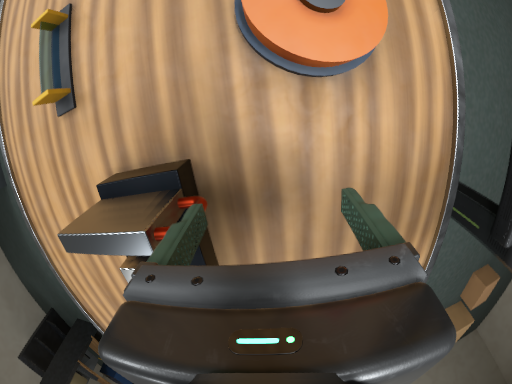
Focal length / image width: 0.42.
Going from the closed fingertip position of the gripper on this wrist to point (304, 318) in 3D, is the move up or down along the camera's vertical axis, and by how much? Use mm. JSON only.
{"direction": "down", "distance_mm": 22}

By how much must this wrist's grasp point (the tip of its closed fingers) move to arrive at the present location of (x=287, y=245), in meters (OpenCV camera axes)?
(0.035, 0.069, 0.153)

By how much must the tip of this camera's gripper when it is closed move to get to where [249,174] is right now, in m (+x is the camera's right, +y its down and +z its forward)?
(-0.021, -0.034, 0.111)

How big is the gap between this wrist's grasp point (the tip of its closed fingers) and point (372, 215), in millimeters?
75

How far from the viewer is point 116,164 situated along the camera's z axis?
0.271 m

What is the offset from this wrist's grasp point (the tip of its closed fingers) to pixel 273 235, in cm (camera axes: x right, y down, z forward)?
(1.3, 5.2, 14.7)

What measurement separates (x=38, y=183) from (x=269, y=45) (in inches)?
19.79

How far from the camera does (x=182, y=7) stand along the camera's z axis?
0.188 m

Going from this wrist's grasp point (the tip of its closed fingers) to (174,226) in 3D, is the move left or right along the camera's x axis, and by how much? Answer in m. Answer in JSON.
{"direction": "left", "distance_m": 0.067}

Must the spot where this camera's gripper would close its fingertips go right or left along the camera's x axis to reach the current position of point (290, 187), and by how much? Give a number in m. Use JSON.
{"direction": "right", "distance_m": 0.033}

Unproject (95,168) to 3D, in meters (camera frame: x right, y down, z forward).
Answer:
(-0.255, -0.037, 0.274)

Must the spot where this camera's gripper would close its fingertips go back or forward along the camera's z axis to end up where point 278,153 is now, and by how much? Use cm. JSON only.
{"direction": "forward", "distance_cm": 10.0}

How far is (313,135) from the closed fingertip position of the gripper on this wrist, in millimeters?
135

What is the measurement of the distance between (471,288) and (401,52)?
3.210 meters

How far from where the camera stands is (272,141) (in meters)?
0.257

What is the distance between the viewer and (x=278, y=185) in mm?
279

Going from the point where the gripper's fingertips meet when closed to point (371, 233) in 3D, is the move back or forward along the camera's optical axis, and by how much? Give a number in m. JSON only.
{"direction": "back", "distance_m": 0.062}

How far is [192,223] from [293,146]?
0.549 feet

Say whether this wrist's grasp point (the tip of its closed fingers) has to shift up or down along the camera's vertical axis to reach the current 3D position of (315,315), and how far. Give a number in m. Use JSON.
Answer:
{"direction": "down", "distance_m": 0.022}

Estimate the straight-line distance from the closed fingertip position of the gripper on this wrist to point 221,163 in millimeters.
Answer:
130
